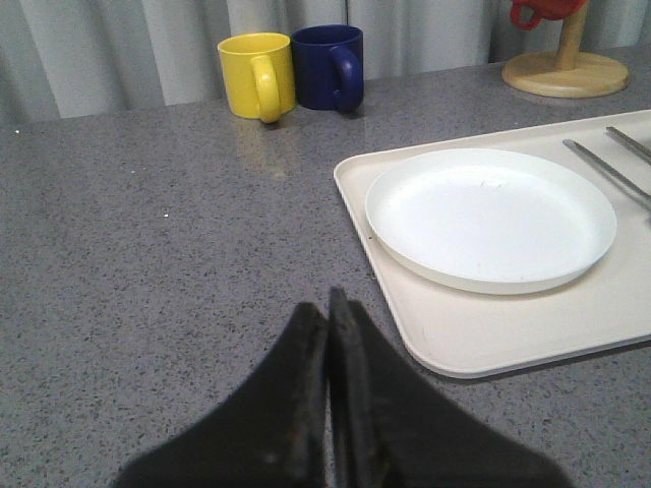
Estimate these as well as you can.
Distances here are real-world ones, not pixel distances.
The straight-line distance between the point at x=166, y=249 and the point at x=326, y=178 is 166 mm.
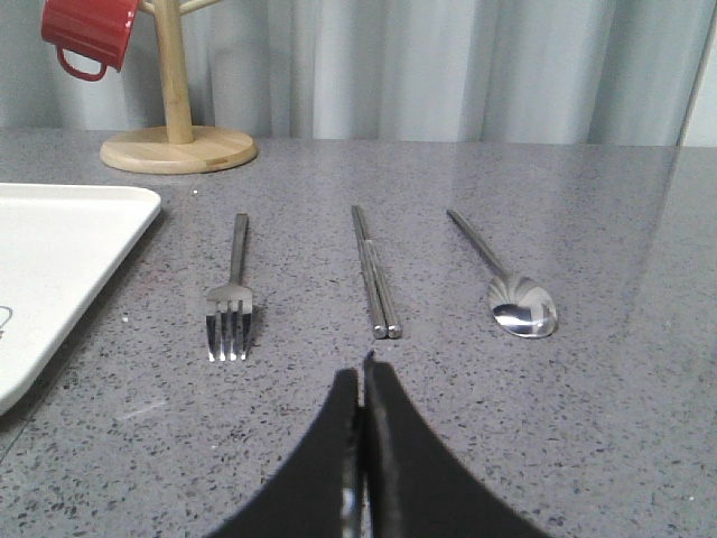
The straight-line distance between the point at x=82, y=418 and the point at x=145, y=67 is 499 mm.
